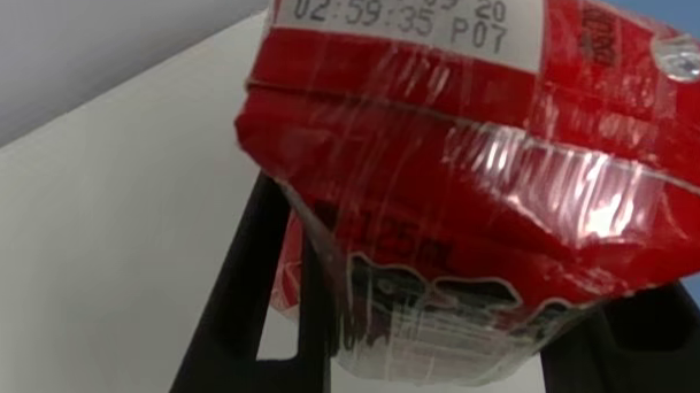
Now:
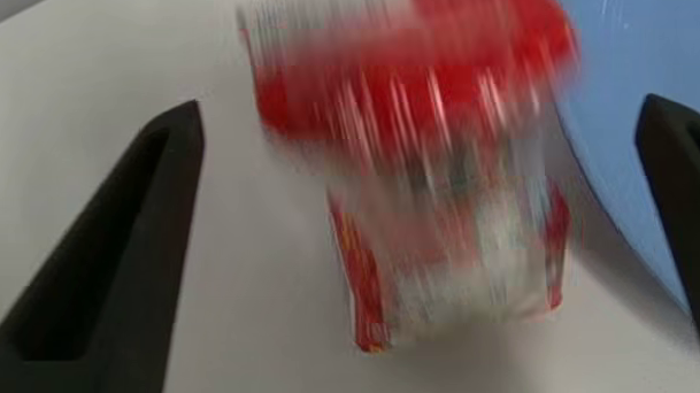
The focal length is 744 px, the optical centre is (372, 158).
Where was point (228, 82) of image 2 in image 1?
hidden
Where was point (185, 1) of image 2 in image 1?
[233, 76]
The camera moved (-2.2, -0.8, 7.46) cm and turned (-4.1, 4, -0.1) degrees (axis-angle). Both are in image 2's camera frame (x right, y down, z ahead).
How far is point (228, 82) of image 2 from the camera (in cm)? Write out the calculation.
Same point in image 1: hidden, so can't triangulate
Depth by eye ≈ 21.6 cm
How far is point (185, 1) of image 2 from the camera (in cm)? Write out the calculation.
Same point in image 1: (233, 76)
Lens distortion: small
Corrected for the turn = (233, 76) rotated by (4.1, -4, 0.1) degrees = (177, 20)
Parallax in y = 20 - 1 = 19 px
Pixels from centre = 20 - 158 = -138 px
Depth = (focal length · move down - pixels from centre · move ahead) / parallax = (744 · (-0.8) - (-138) · 7.46) / 19 = (-595.2 - (-1029.48)) / 19 = 434.28 / 19 = 22.9 cm
